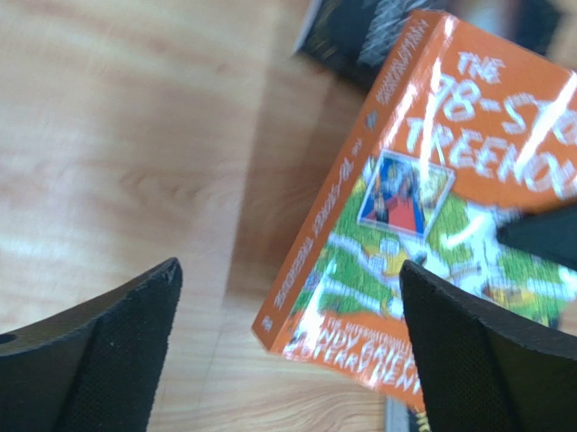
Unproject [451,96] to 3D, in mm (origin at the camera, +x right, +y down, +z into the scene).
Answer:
(73, -54, 175)

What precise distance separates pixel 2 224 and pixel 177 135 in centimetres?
10.6

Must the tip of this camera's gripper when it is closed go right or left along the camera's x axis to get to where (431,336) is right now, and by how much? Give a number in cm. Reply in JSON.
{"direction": "right", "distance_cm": 4.2}

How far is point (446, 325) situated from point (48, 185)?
0.700 ft

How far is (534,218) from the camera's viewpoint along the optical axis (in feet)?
0.613

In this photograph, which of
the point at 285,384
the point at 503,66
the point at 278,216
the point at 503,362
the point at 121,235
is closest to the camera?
the point at 503,362

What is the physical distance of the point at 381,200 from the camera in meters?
0.187

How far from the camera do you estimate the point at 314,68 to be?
26.5 centimetres

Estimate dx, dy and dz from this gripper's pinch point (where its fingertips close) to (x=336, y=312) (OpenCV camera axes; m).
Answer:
(0.025, 0.030, 0.052)

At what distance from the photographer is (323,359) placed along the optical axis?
20.7 cm

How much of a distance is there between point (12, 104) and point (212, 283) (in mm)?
151

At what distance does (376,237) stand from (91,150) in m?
0.165

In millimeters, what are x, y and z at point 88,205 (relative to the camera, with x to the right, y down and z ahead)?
(-116, -6, 225)

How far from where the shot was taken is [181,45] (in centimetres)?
23.1

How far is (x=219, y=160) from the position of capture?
0.250m

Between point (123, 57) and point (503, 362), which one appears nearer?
point (503, 362)

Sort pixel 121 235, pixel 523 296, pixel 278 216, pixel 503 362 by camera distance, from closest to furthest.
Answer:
pixel 503 362 → pixel 523 296 → pixel 121 235 → pixel 278 216

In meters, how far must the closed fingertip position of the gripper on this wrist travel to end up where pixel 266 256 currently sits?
0.126

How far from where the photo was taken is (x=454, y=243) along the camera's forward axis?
19.4 centimetres

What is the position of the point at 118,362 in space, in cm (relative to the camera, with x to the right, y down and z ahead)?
(-4.2, 3.6, 9.6)

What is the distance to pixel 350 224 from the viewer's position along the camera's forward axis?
190mm

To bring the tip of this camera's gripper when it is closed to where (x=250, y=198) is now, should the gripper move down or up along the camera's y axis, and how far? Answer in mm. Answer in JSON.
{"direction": "up", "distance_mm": 32}

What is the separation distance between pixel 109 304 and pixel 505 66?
0.605 feet

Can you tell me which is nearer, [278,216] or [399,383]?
[399,383]

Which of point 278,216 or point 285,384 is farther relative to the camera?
point 285,384

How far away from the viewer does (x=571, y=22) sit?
35.3 centimetres

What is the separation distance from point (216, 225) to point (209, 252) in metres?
0.018
